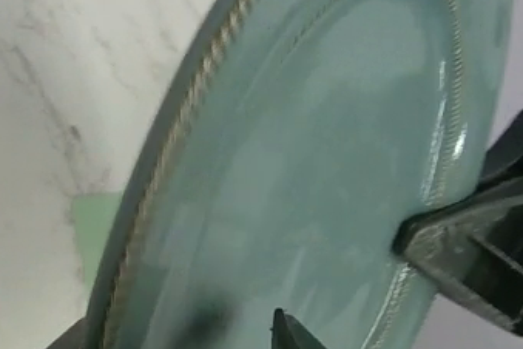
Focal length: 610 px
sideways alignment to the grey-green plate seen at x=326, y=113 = right: 3.7cm
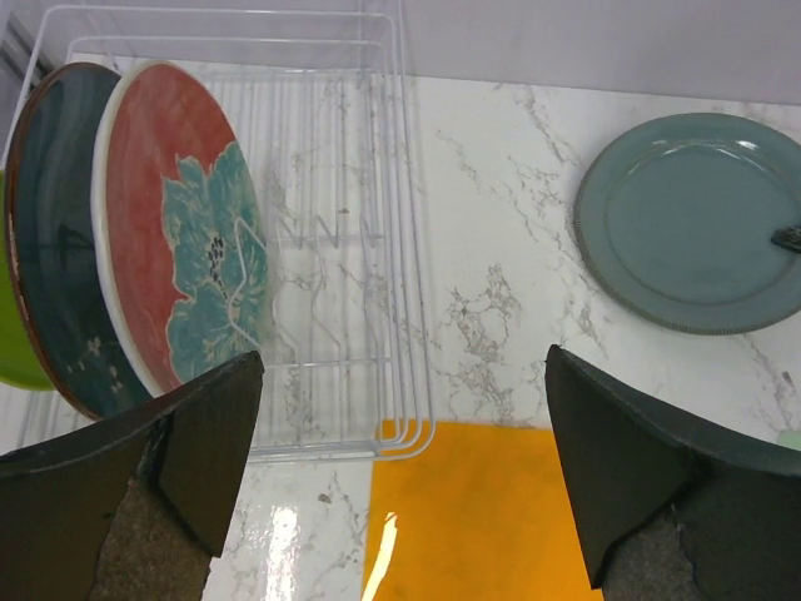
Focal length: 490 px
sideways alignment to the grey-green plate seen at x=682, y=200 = right: 27.2cm
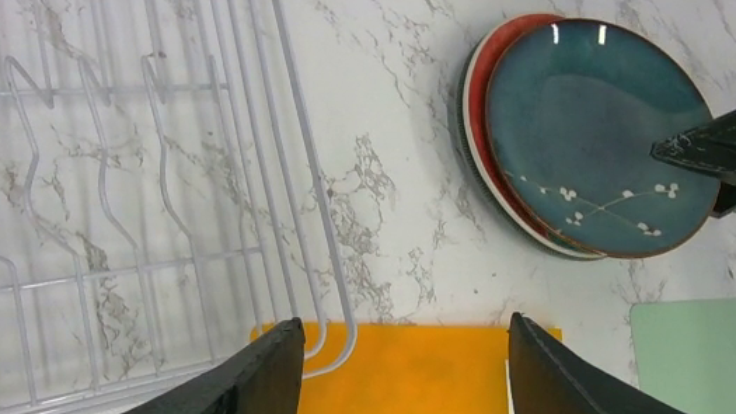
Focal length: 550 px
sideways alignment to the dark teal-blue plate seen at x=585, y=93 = right: 15.9cm
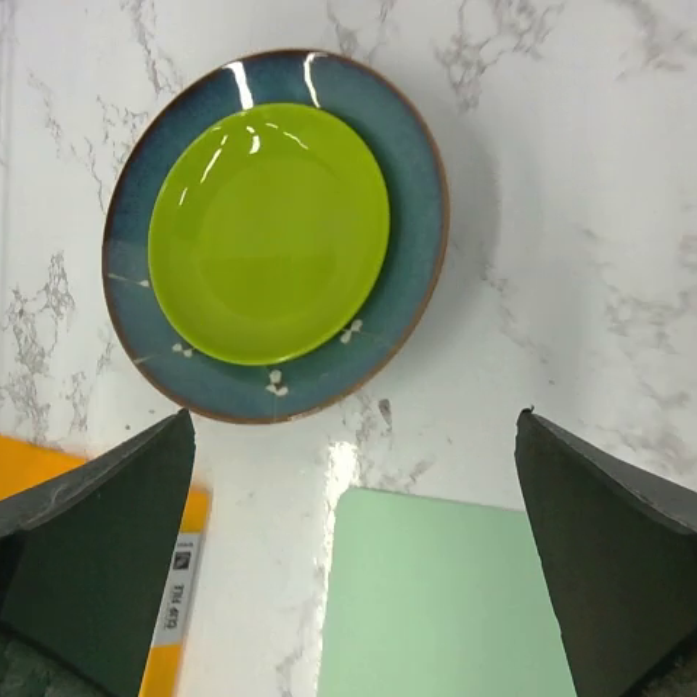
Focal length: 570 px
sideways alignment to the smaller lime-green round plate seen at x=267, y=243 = left: 5.3cm
